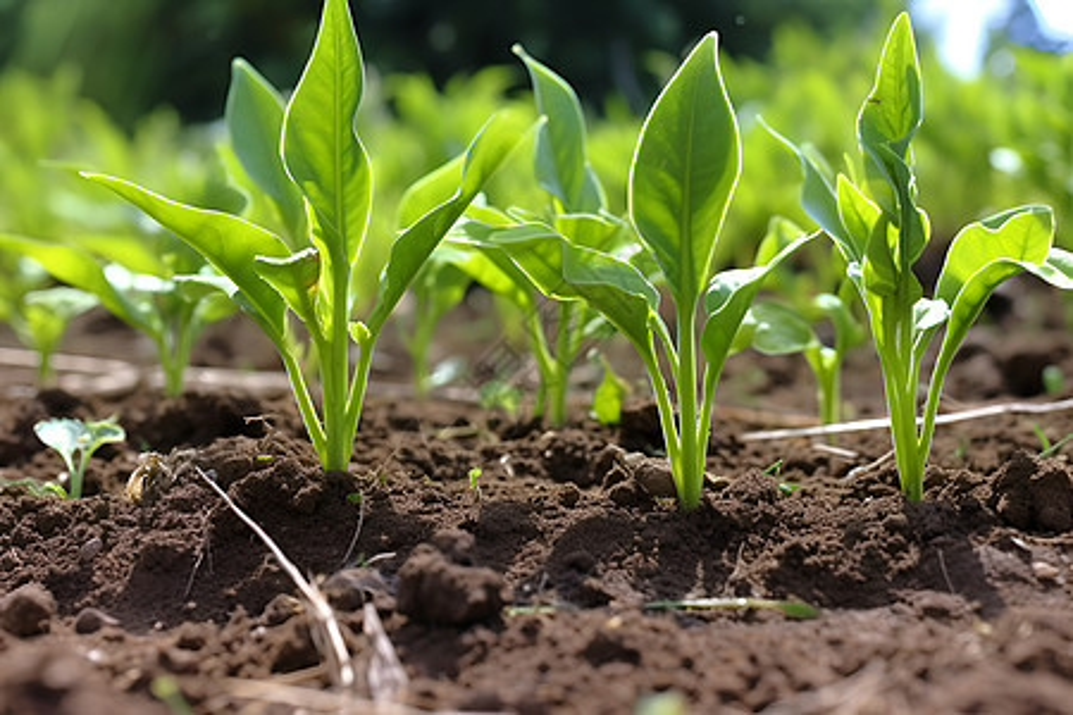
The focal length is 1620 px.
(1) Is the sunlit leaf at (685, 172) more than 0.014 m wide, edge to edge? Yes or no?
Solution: yes
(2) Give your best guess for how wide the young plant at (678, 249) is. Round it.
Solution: about 0.11 m
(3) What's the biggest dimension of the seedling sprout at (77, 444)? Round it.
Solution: about 0.03 m
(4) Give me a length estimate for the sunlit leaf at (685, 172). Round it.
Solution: about 0.09 m
